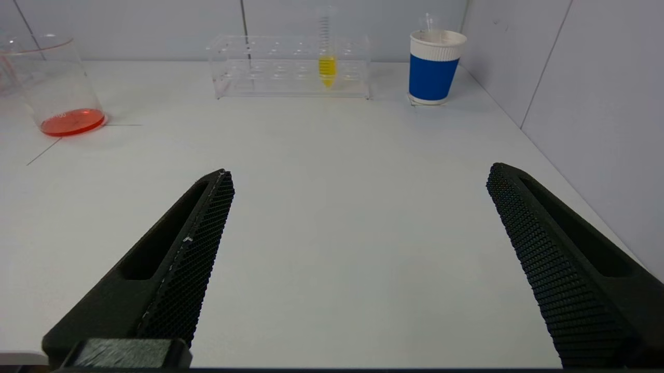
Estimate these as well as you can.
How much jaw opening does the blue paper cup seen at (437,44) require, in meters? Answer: 0.062 m.
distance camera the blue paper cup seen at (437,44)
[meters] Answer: 0.441 m.
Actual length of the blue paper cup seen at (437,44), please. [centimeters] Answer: 11.0 cm.
